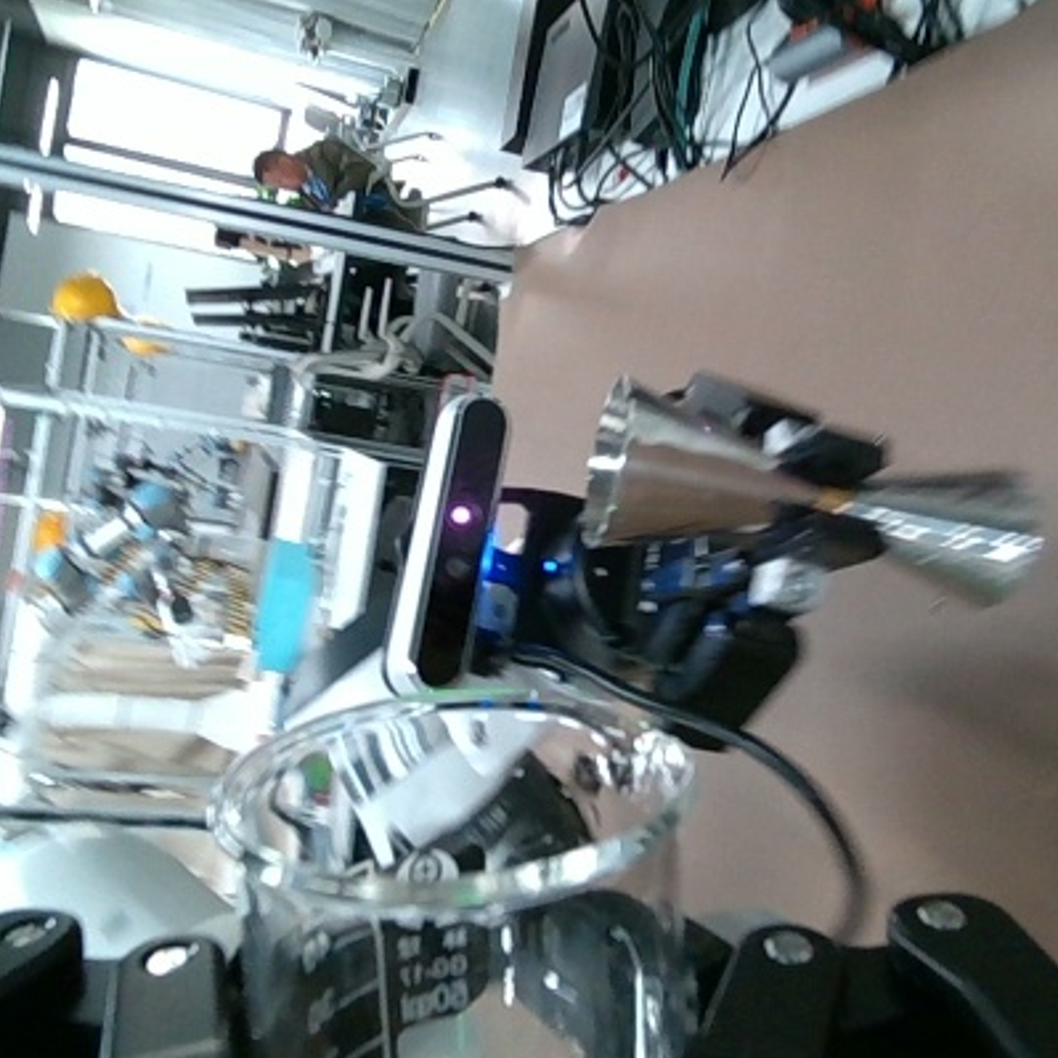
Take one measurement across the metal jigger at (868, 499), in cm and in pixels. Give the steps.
True span: about 11.6 cm
Edge pixels: (592, 458), (1036, 524)
Span in pixels = sqrt((1036 - 592)^2 + (524 - 458)^2) = 449 px
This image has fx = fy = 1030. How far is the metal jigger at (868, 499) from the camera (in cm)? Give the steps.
Depth = focal length * true span / span in pixels = 1030 * 11.6 / 449 = 26.6 cm
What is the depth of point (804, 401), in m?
0.70
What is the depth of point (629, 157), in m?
1.07
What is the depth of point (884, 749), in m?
0.57
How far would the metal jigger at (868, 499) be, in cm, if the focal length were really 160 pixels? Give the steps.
Depth = focal length * true span / span in pixels = 160 * 11.6 / 449 = 4.1 cm
